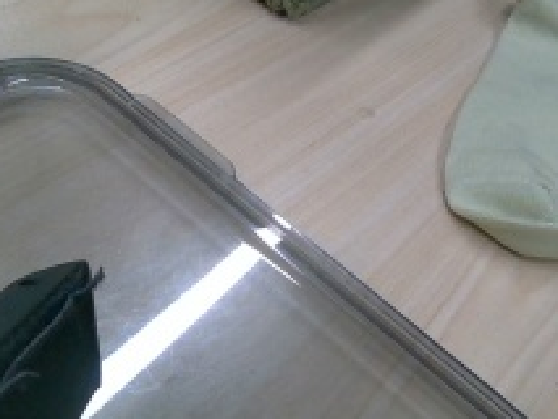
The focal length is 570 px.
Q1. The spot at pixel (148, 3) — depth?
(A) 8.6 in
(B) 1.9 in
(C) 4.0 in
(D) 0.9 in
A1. A

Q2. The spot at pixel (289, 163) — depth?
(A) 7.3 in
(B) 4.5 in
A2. A

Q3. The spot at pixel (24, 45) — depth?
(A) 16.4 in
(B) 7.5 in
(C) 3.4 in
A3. B

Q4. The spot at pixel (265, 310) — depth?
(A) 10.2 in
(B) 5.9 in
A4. B

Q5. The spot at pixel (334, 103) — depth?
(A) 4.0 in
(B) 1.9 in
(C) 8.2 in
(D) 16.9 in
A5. C

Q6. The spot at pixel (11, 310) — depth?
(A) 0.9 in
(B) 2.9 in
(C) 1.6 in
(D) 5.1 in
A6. B

